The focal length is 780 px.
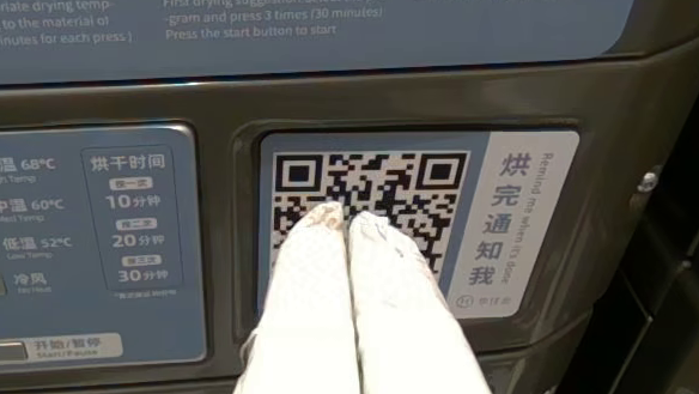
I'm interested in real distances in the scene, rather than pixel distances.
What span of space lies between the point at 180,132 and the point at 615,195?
0.155 m

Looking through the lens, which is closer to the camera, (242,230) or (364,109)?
(364,109)

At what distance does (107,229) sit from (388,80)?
97mm

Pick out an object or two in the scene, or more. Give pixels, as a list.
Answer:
- QR code label [418,219]

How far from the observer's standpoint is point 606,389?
442 millimetres

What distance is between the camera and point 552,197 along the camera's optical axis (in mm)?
272

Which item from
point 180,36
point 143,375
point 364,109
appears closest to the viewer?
point 180,36

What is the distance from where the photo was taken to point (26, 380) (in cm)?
27.8

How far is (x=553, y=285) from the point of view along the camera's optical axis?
303 millimetres

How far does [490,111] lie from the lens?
9.61 inches

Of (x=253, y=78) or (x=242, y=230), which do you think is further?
(x=242, y=230)

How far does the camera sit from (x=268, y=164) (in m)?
0.241

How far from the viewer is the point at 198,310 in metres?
0.271

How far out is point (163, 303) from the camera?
0.266 meters

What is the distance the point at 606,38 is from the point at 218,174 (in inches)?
4.62

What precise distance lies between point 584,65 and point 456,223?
64mm

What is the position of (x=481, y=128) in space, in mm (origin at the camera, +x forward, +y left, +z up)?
(248, -40, 20)

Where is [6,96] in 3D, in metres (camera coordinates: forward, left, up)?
(0.208, 0.092, 0.027)
